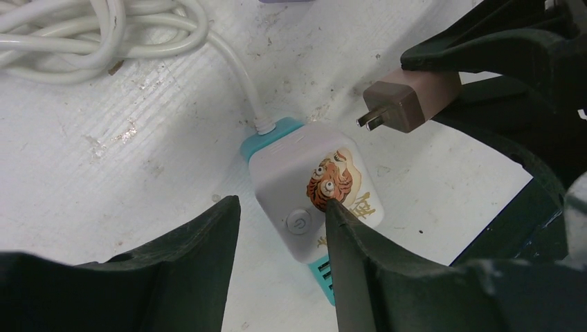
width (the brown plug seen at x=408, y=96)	0.051 meters.
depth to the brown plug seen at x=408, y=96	0.168 meters.
